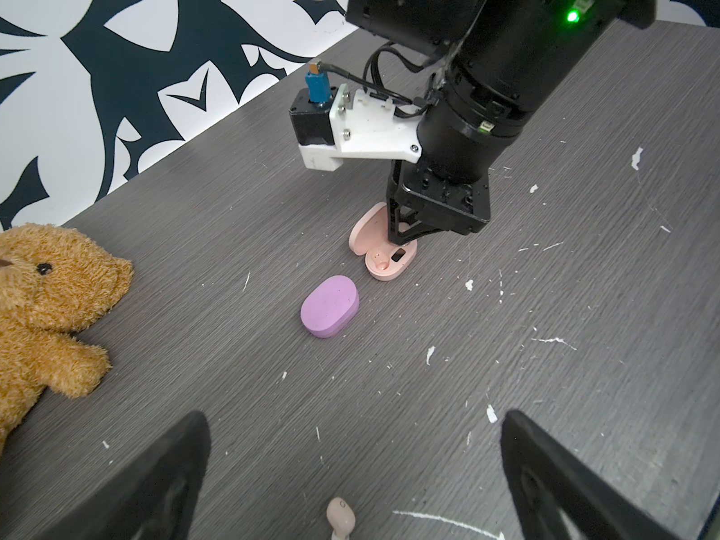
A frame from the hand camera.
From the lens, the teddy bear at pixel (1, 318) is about 11.3 in away.
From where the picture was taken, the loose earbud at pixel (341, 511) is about 8.6 in away.
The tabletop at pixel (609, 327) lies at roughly 10.1 in from the camera.
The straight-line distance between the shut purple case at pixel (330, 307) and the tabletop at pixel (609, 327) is 9.2 in.
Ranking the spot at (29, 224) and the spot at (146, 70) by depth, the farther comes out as the spot at (146, 70).
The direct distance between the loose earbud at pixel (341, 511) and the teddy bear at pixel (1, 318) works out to 14.3 in.
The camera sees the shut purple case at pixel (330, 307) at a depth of 11.1 in.
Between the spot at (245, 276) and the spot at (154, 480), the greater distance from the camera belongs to the spot at (245, 276).
